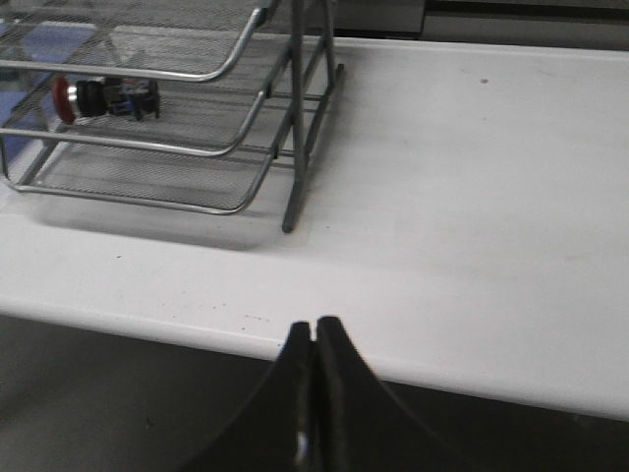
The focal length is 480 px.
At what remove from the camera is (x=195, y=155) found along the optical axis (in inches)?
14.42

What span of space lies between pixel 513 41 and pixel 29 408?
1265 millimetres

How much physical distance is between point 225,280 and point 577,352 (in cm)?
27.5

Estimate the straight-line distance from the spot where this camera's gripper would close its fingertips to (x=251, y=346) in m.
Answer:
0.269

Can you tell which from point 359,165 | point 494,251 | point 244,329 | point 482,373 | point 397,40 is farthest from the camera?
point 397,40

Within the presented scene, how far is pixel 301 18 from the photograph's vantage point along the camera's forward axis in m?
0.388

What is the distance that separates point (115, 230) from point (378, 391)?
1.401 ft

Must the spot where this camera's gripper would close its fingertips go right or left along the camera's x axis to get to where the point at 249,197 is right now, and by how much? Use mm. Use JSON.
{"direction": "left", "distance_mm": 54}

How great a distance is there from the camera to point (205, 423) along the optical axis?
3.615 ft

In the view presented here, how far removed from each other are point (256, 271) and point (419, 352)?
14.9 centimetres

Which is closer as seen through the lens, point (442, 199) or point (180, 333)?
point (180, 333)

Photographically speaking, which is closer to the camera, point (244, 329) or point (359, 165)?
point (244, 329)

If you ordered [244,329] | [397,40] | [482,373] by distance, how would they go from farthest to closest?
[397,40] > [244,329] > [482,373]

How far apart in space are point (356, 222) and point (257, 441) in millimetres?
385

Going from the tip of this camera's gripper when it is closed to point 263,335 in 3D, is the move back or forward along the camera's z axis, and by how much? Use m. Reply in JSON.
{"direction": "forward", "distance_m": 0.258}

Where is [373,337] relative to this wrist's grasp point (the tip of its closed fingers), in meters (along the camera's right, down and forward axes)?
(0.045, 0.054, 0.252)

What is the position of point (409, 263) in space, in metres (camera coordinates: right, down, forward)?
(0.084, 0.033, 0.413)

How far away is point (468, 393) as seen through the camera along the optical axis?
1.142 ft

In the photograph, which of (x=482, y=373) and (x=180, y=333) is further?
(x=180, y=333)

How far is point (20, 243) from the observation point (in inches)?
17.94

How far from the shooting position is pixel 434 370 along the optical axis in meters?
0.350

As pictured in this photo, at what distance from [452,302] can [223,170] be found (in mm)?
259

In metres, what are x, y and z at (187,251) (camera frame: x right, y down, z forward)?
(-0.112, 0.024, 0.435)

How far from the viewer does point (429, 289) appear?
39.4 centimetres

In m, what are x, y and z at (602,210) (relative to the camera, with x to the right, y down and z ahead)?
(0.264, -0.013, 0.443)

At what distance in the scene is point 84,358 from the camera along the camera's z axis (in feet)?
4.039

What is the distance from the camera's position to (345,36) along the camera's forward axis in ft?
2.259
